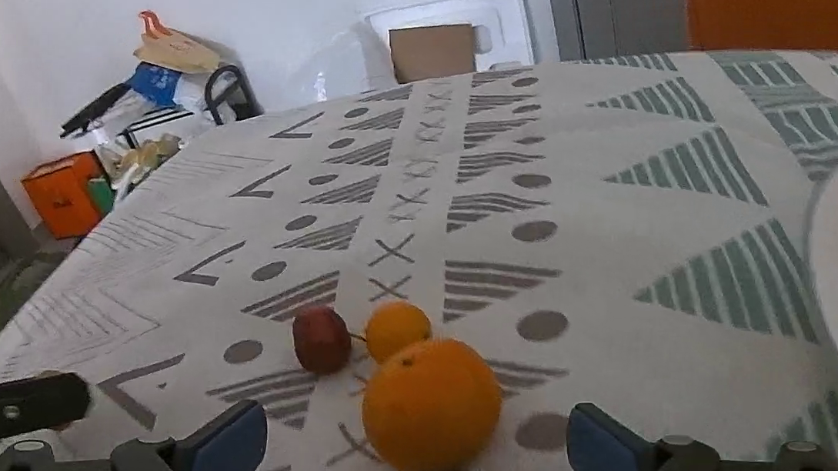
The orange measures 4.2 centimetres across.
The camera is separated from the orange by 15.9 centimetres.
